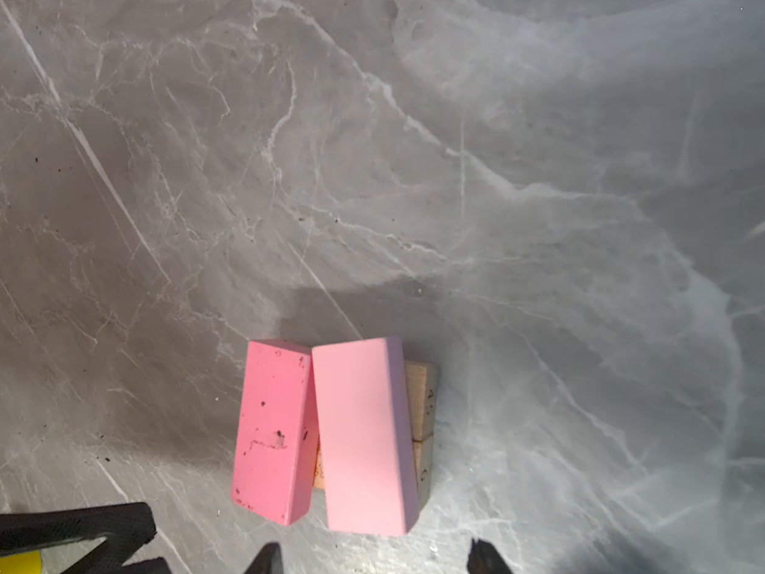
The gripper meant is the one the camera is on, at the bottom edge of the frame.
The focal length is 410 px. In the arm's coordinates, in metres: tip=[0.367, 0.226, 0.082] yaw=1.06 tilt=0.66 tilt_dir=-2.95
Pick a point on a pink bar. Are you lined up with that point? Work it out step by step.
Pink bar: pixel (372, 497)
Going straight down, the gripper lands at: (452, 475)
Gap right in the image ≈ -0.019 m
Gap up in the image ≈ -0.001 m
Image right, in the arm's axes = (cos(yaw), sin(yaw)) = (cos(1.06), sin(1.06)) = (0.489, 0.872)
Image up, in the arm's axes = (-sin(yaw), cos(yaw)) = (-0.872, 0.489)
Move = gap right * image right + gap up * image up = -0.019 * (0.489, 0.872) + (-0.001) * (-0.872, 0.489) = (-0.008, -0.017) m
Goal = tip + move = (0.367, 0.226) + (-0.008, -0.017) = (0.359, 0.209) m
Distance to move = sqrt((-0.008)^2 + (-0.017)^2) = 0.019 m
Lined up (within 0.02 m)? 0.019 < 0.02, so yes
